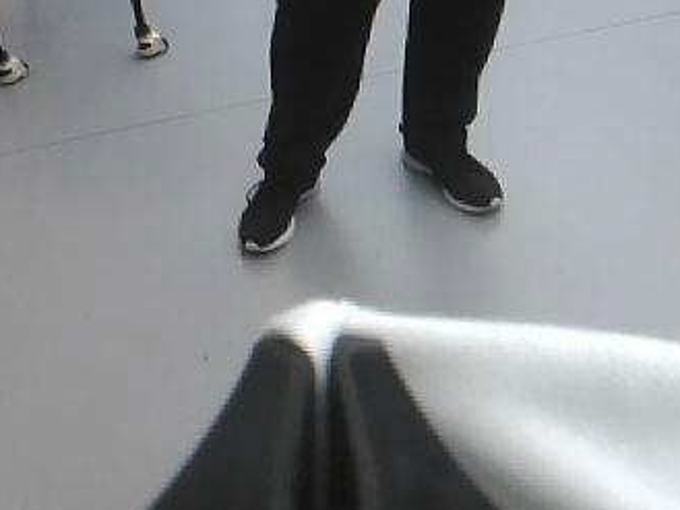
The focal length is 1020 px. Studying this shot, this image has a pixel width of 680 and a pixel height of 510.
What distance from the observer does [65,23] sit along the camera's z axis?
8.841 feet

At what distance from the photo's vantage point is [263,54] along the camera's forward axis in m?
2.489

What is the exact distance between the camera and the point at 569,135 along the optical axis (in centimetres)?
212.4

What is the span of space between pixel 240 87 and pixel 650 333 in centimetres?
112.2

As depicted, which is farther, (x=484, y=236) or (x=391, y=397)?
(x=484, y=236)

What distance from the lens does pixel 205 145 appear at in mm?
2224

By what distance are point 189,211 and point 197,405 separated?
1.631ft

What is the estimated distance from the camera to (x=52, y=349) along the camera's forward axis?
180.8 centimetres

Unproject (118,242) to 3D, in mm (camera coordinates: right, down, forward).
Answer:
(-434, -25, 2008)

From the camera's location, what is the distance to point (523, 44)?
2.400 m

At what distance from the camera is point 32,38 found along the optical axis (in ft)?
8.668

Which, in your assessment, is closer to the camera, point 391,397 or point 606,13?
point 391,397

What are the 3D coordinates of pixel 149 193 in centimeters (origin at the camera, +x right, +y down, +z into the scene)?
(-39.6, -12.9, 211.7)

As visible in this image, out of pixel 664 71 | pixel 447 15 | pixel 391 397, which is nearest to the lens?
pixel 391 397

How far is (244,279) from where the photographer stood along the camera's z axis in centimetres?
190.0

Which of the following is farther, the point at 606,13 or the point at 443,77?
the point at 606,13

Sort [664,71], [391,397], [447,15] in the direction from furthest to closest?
1. [664,71]
2. [447,15]
3. [391,397]

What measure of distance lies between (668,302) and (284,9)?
0.814 meters

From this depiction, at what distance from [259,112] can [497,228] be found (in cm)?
66.1

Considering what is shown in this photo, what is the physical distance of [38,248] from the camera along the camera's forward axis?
2.012 m

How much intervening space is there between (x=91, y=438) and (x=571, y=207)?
0.965 m

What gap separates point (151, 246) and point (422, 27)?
0.676 metres

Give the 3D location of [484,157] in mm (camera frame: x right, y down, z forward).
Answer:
(297, -200, 2093)
